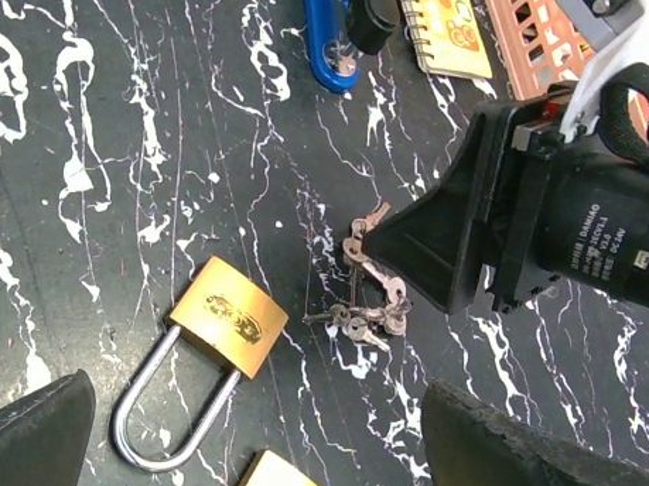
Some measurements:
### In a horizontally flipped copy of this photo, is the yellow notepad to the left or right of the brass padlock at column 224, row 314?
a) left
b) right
a) left

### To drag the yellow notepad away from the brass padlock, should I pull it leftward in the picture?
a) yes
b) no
b) no

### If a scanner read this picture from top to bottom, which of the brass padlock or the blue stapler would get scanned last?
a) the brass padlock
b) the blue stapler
a) the brass padlock

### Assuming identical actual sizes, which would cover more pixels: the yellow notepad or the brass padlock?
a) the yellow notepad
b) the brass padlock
b) the brass padlock

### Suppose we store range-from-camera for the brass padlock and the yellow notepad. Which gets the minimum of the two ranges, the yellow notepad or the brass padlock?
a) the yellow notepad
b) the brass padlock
b) the brass padlock

